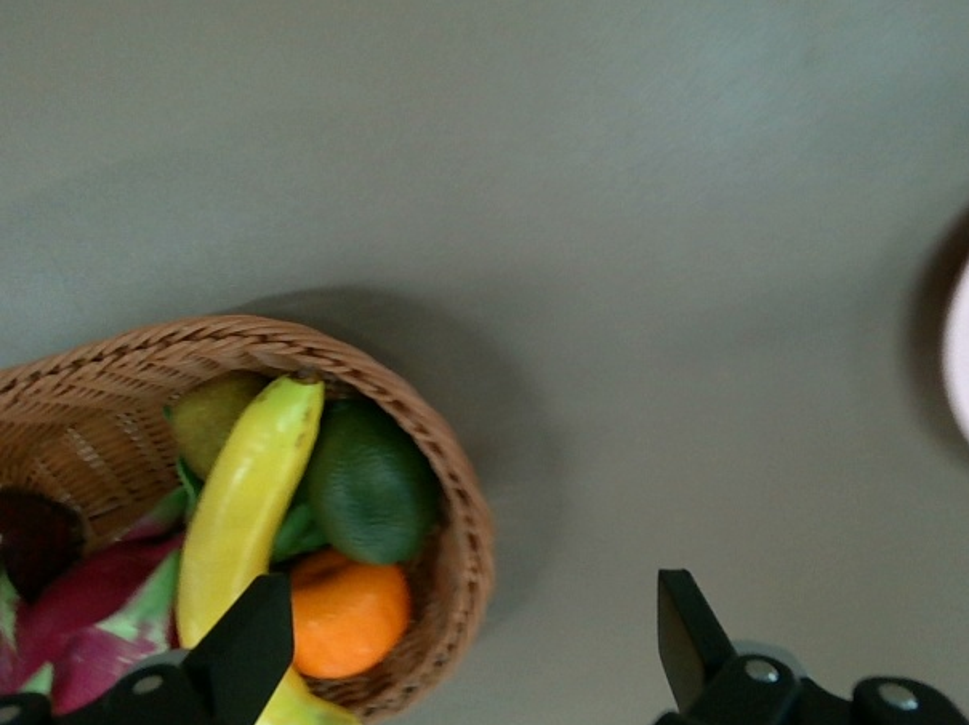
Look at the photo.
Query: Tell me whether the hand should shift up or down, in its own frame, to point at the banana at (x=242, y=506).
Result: down
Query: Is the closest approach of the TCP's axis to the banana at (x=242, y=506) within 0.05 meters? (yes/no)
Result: No.
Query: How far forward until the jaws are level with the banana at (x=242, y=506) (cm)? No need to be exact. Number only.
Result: 12
